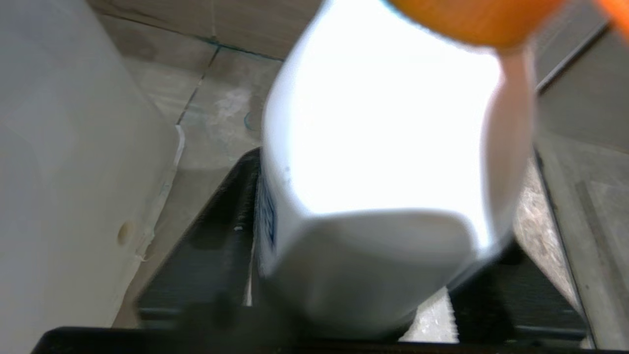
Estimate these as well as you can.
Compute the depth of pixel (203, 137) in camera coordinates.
Its depth is about 0.35m.
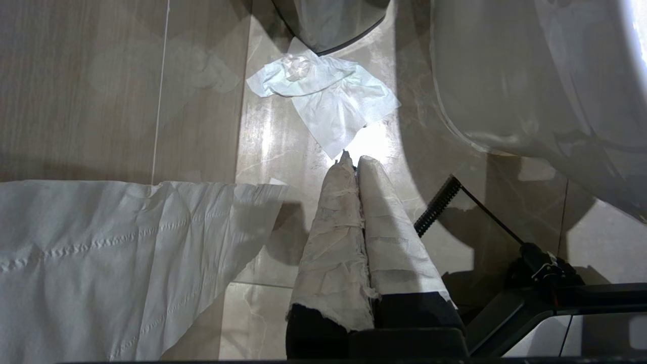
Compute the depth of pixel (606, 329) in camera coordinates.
Its depth is about 0.35m.
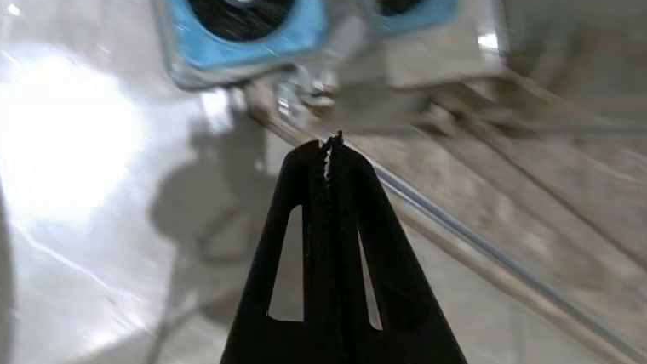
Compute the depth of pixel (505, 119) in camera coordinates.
Its depth is about 0.62m.
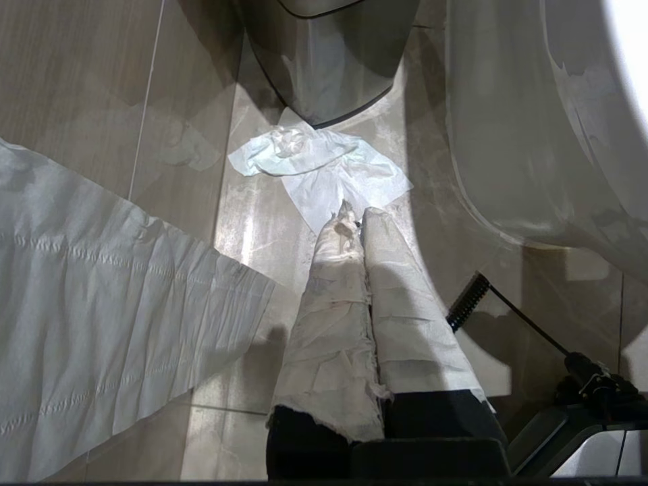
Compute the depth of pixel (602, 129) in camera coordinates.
Its depth is about 0.27m.
